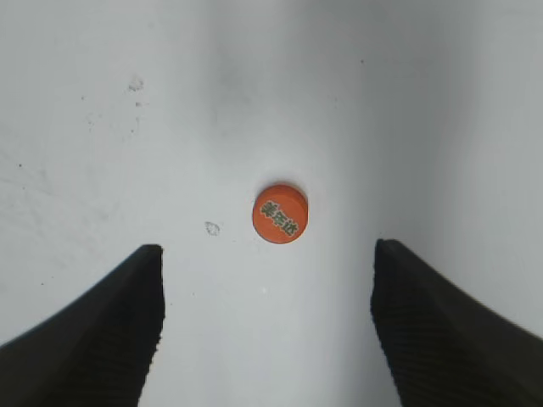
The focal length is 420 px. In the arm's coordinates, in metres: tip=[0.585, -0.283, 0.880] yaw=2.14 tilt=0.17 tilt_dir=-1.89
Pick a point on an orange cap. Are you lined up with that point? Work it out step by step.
Orange cap: pixel (280, 211)
Going straight down, the gripper lands at: (286, 179)
Offset right in the image: about -0.002 m
Offset up in the image: about -0.014 m
Image right, in the arm's axes = (cos(yaw), sin(yaw)) = (cos(2.14), sin(2.14)) = (-0.539, 0.842)
Image up, in the arm's axes = (-sin(yaw), cos(yaw)) = (-0.842, -0.539)
Move = offset right * image right + offset up * image up = -0.002 * (-0.539, 0.842) + (-0.014) * (-0.842, -0.539) = (0.013, 0.006) m
Target = tip + move = (0.585, -0.283) + (0.013, 0.006) = (0.598, -0.277) m
Distance to move = sqrt(0.013^2 + 0.006^2) = 0.014 m
Lined up (within 0.02 m)? 0.014 < 0.02, so yes
